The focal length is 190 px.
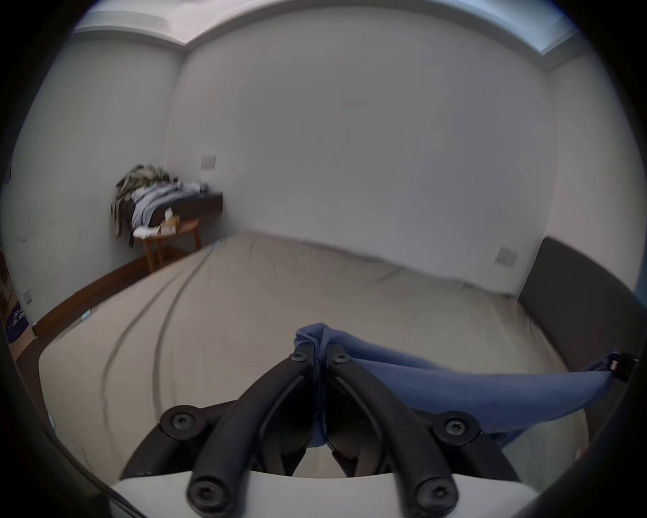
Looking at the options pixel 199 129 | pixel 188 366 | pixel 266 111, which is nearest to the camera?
pixel 188 366

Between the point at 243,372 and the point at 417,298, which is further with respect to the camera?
the point at 417,298

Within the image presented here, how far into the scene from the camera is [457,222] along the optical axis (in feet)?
2.908

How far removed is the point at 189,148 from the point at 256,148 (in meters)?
0.750

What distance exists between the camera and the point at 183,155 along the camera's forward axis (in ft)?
4.031

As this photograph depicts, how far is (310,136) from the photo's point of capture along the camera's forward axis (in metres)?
0.951

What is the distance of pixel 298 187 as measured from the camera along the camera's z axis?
1088 millimetres

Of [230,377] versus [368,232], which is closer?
[230,377]

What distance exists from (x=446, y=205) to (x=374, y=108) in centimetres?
65.5

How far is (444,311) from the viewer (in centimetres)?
71.3

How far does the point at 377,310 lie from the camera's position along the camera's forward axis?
0.679 meters

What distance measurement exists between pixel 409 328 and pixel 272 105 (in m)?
1.402

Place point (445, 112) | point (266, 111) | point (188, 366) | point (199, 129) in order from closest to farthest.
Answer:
1. point (188, 366)
2. point (445, 112)
3. point (266, 111)
4. point (199, 129)

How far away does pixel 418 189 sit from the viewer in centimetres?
89.7

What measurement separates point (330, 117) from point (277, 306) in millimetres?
1002

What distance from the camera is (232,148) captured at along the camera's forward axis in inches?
43.29

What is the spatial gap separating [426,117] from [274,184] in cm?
97.9

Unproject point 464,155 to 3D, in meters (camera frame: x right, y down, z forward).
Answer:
(0.752, -0.556, 0.743)

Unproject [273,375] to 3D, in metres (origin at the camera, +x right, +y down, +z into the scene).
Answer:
(-0.022, 0.050, 0.072)

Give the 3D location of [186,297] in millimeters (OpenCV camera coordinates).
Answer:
(-490, 133, 563)

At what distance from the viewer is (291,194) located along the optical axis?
1.114 m

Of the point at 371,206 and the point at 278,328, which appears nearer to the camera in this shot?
the point at 278,328

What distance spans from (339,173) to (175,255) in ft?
5.026
